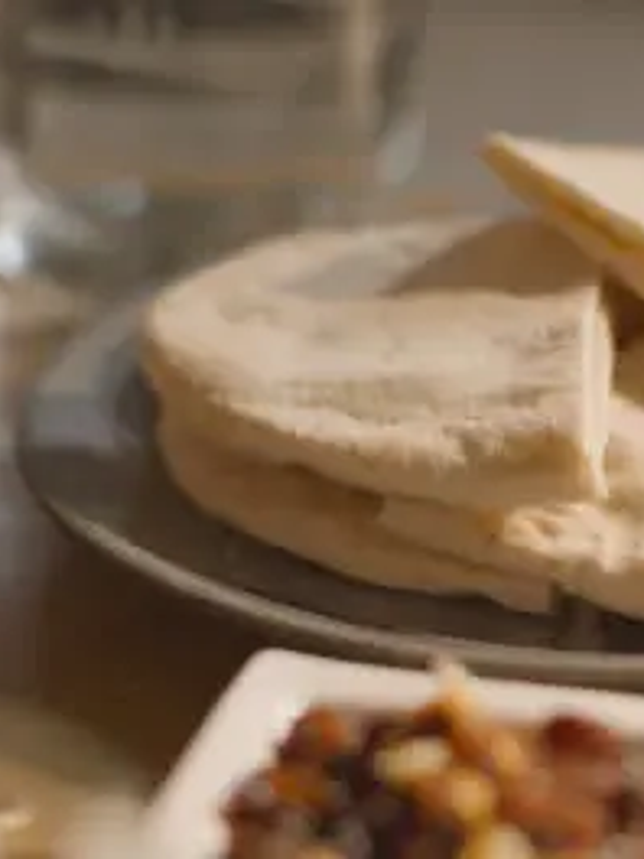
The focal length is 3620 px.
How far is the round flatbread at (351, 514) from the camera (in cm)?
73.8
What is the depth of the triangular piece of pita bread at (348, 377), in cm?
76.3
